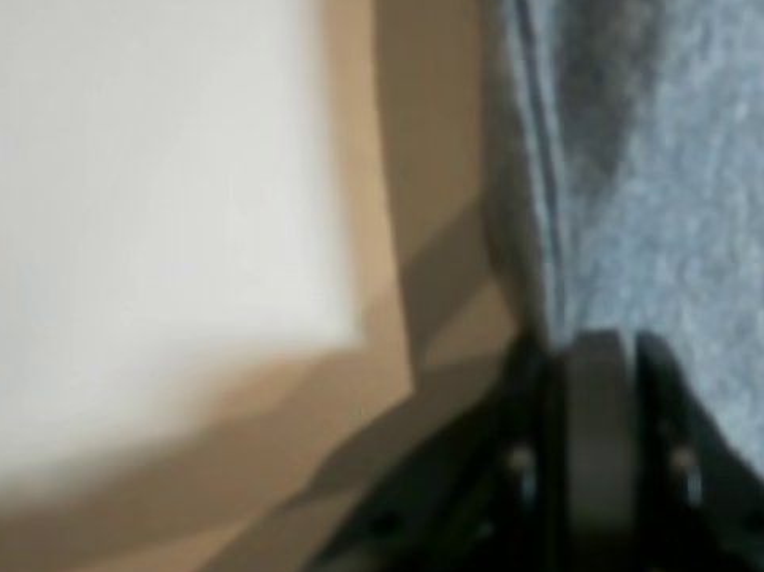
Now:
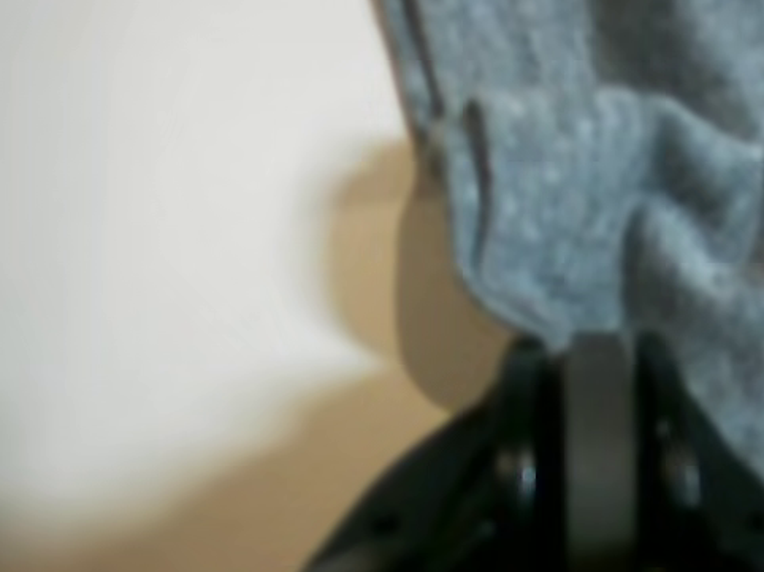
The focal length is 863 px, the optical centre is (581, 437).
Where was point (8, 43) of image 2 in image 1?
out of view
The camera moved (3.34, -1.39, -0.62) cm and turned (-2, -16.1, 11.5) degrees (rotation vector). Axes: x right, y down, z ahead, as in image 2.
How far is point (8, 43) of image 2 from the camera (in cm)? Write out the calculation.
Match in image 1: out of view, so can't triangulate
Depth ≈ 12.8 cm
